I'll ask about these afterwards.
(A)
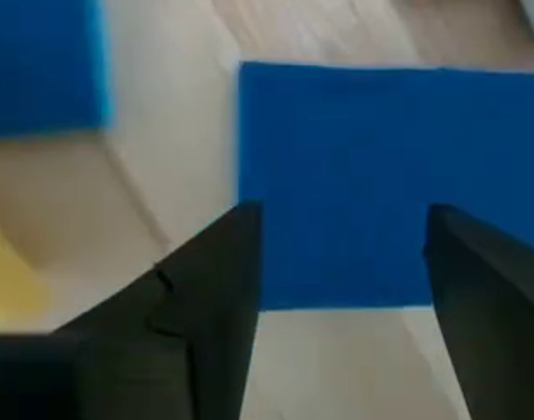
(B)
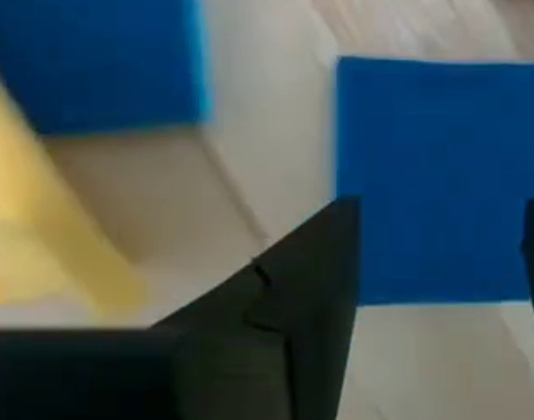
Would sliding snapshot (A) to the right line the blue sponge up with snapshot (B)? yes
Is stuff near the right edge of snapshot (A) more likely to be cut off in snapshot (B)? yes
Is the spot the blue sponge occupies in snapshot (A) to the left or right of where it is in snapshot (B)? left
